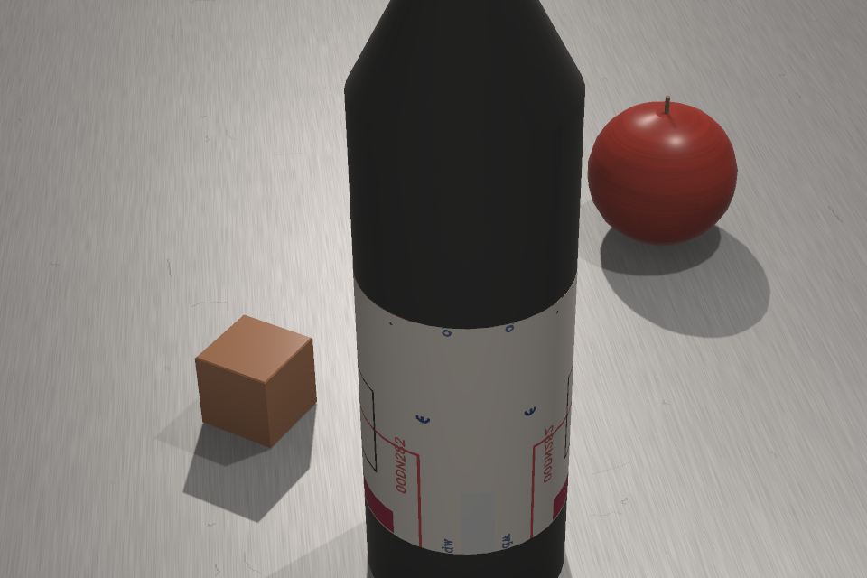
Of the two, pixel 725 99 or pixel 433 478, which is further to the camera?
pixel 725 99

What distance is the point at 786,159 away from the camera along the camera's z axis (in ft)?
3.31

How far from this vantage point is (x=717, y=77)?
109.6 cm

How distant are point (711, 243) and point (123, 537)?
37.9 centimetres

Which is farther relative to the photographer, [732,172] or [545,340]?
[732,172]

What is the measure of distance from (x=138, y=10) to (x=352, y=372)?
0.46m

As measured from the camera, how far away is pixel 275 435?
2.598ft

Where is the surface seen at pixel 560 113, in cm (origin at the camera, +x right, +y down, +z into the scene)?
(4.5, -6.2, 57.6)

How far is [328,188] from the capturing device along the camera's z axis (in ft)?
3.24

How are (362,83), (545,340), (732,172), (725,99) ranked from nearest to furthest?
(362,83)
(545,340)
(732,172)
(725,99)

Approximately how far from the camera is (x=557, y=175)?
0.59m

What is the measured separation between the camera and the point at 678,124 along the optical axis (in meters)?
0.89

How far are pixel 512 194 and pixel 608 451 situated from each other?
0.796ft

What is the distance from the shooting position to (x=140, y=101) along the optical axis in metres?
1.08

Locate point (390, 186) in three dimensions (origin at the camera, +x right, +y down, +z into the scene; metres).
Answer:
(-0.015, -0.036, 0.584)

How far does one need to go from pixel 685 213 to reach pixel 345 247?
19.2cm

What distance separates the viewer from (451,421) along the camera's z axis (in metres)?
0.63

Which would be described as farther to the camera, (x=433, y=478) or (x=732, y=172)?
(x=732, y=172)

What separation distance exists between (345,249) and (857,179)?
0.31 m

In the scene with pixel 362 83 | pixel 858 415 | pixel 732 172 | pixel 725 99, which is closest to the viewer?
pixel 362 83

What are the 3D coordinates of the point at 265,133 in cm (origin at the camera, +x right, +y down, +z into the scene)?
(-10.6, -9.9, 104.2)

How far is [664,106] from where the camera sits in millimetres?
908
